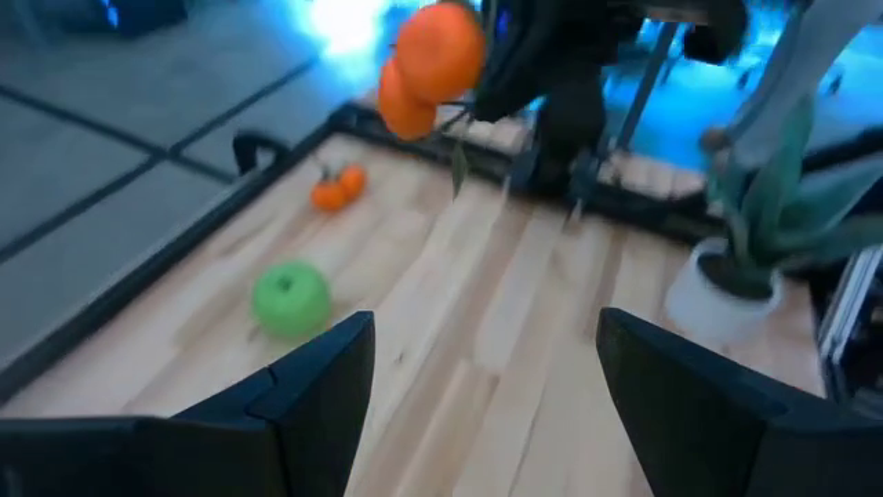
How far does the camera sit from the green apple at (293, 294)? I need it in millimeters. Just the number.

438

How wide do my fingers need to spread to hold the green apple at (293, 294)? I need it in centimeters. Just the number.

7.4

